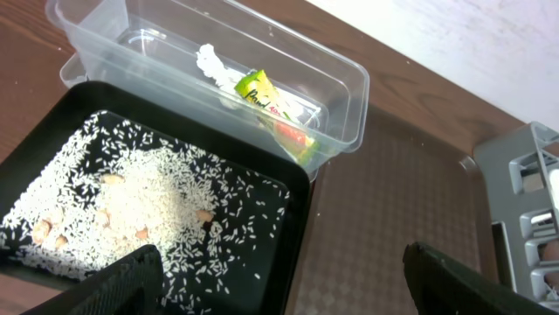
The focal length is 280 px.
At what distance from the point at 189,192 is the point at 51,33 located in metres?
0.27

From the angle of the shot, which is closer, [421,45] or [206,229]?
[206,229]

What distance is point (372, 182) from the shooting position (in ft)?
1.36

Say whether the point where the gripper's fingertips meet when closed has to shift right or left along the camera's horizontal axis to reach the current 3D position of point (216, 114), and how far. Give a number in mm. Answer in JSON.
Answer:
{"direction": "left", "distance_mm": 66}

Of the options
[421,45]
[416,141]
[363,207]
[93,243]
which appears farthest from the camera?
[421,45]

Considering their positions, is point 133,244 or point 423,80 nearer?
point 133,244

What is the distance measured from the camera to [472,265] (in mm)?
414

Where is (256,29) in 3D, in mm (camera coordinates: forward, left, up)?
(347, 30, 157)

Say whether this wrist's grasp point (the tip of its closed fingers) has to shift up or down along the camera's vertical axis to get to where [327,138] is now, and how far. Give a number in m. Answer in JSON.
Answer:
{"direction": "up", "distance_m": 0.053}

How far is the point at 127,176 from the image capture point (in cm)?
30.2

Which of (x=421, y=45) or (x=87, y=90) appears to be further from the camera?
(x=421, y=45)

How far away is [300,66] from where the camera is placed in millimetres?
374

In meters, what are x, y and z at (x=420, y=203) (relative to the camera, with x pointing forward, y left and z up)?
(0.431, -0.213, -0.070)

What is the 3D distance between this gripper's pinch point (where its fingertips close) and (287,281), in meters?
0.22

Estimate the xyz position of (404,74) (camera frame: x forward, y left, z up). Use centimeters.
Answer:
(56.6, -24.9, 16.6)

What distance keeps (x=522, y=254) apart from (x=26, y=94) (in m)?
0.65

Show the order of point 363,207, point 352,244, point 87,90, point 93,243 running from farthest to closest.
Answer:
1. point 363,207
2. point 352,244
3. point 87,90
4. point 93,243

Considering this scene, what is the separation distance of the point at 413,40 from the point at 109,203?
59.2 cm

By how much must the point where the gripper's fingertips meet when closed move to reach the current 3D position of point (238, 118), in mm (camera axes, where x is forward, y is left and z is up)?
(195, 43, 73)

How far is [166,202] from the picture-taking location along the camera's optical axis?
0.996ft

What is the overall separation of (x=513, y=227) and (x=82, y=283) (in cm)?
53.2

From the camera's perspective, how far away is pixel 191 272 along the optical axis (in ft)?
0.94

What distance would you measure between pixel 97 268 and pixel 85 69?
204 millimetres

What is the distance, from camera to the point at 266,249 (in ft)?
1.05

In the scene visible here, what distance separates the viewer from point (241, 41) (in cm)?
36.6

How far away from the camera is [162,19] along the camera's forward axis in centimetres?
36.6

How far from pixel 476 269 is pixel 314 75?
1.208ft
